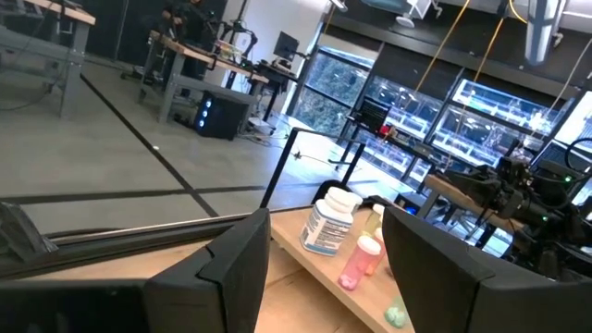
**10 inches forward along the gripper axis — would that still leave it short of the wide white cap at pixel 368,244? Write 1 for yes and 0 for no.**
0

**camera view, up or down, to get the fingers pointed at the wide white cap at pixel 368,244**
down

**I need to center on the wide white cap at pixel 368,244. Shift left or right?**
right

